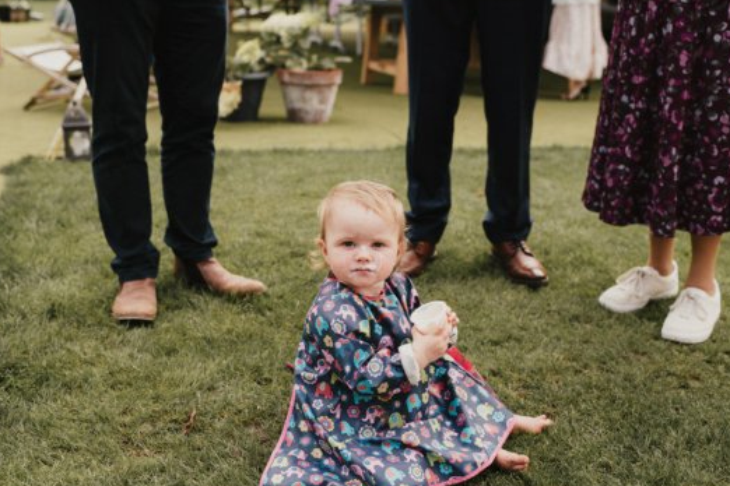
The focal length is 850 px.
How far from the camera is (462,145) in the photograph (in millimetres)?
5175

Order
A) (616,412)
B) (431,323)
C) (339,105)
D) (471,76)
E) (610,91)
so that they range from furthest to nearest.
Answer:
(471,76)
(339,105)
(610,91)
(616,412)
(431,323)

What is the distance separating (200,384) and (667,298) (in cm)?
149

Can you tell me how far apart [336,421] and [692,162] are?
4.15 feet

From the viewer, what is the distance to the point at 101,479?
1.67 m

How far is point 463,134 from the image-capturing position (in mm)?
5554

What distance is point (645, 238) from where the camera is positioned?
3.32 meters

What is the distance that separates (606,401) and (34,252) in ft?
6.57

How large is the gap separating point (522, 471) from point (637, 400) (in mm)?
464

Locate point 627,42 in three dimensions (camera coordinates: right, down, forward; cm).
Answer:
(72, -55, 232)

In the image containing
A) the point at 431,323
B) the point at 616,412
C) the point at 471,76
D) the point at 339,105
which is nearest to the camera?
the point at 431,323

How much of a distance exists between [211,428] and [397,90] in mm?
5644

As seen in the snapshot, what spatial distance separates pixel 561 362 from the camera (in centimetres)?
224

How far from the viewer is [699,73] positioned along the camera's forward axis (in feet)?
7.34

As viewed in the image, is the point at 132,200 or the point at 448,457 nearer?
the point at 448,457

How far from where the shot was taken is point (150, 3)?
225 cm

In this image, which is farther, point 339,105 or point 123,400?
point 339,105

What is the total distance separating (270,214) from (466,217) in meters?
0.82

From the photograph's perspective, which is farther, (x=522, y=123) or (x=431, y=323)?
(x=522, y=123)

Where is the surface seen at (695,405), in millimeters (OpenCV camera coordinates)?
(773, 381, 1980)

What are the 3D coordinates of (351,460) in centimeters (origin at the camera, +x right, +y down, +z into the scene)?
(-3, 42, 163)

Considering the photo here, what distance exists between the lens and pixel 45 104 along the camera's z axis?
6119 millimetres

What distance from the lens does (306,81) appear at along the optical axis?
5579mm
